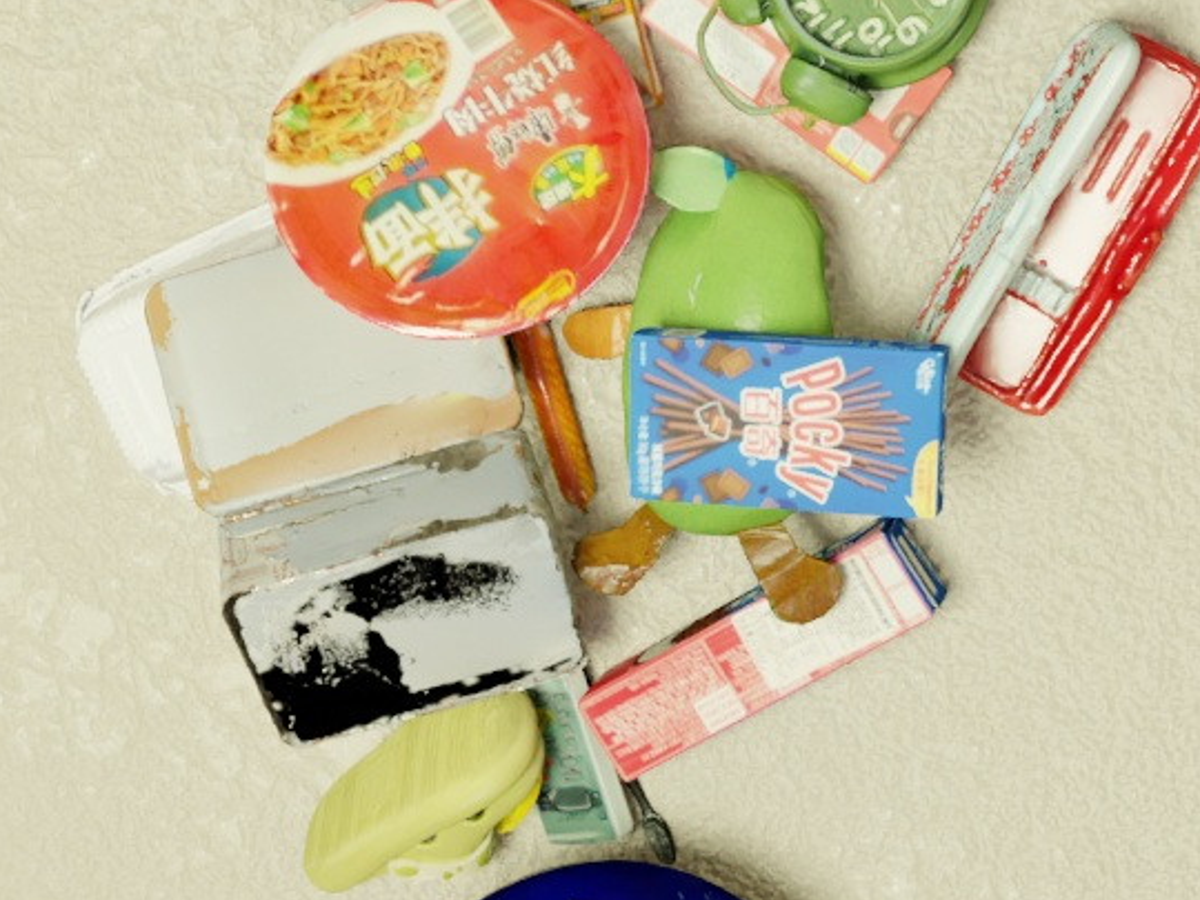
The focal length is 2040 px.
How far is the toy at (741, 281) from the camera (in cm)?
107.6
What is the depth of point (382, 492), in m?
1.014
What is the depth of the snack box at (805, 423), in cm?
100.9
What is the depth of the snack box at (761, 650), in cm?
112.4
